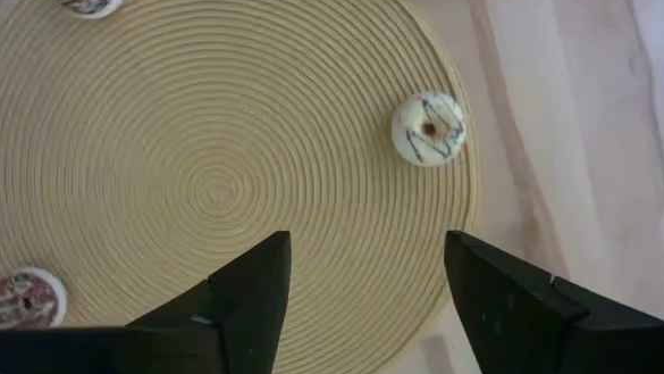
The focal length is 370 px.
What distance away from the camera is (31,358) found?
0.035 metres

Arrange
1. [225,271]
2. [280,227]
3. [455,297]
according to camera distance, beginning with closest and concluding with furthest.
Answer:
[225,271], [455,297], [280,227]

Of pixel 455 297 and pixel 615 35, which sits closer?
pixel 455 297

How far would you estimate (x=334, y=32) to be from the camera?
251 mm

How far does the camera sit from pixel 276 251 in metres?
0.089

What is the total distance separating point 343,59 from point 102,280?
0.234 metres

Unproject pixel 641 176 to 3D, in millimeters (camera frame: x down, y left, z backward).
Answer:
(-7, -225, -261)

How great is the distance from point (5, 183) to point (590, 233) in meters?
0.423

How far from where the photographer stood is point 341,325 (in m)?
0.273

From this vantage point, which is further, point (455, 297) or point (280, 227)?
point (280, 227)

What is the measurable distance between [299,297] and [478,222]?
0.465 ft

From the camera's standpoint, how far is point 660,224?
0.868 feet

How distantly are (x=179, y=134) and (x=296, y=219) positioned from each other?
0.100 metres

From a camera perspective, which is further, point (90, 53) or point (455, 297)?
point (90, 53)

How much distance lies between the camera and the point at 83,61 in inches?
9.98

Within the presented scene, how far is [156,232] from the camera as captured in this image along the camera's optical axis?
26.7 cm

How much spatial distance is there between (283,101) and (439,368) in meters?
0.230

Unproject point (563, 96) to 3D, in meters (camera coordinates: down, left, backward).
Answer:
(-0.064, -0.163, -0.255)

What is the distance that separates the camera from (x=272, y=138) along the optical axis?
0.259 meters

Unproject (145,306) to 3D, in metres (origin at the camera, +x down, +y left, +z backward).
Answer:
(0.087, 0.137, -0.273)

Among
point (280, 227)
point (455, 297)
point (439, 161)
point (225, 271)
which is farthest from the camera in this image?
point (280, 227)

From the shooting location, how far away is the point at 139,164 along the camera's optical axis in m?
0.261

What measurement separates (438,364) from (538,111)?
20.0cm
